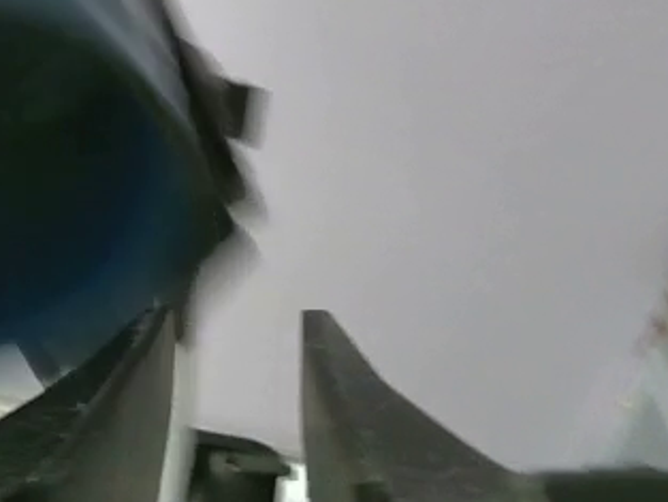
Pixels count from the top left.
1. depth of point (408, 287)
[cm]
Around 80.1 cm.
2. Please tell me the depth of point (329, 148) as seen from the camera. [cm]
Around 73.0 cm.
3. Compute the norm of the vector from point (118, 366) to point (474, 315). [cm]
Around 72.5 cm.
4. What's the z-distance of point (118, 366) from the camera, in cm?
Around 11.0 cm.
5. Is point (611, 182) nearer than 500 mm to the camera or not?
No.
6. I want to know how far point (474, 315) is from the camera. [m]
Around 0.815 m.
